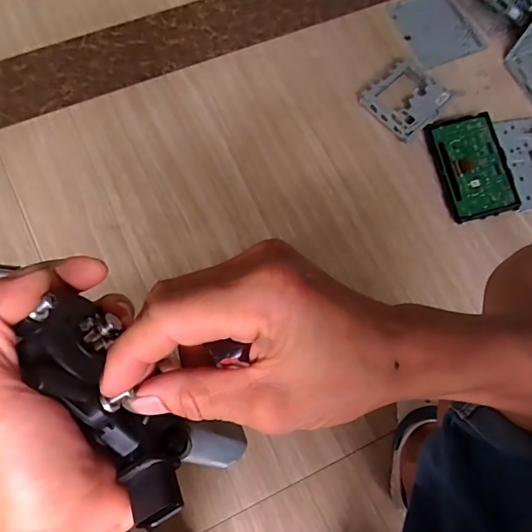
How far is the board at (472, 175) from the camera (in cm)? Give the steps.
Edge pixels: (455, 119), (486, 217)
True size ≈ 18.9 cm
Size in pixels = √((486 − 455)² + (217 − 119)²) = 103 px
Focal length ≈ 440 px
Depth = focal length × true size / size in pixels = 440 × 18.9 / 103 = 80.7 cm
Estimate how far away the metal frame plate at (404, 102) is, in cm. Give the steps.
Edge pixels: (382, 76), (433, 121)
True size ≈ 13.0 cm
Size in pixels = √((433 − 382)² + (121 − 76)²) = 68 px
Depth = focal length × true size / size in pixels = 440 × 13.0 / 68 = 84.1 cm
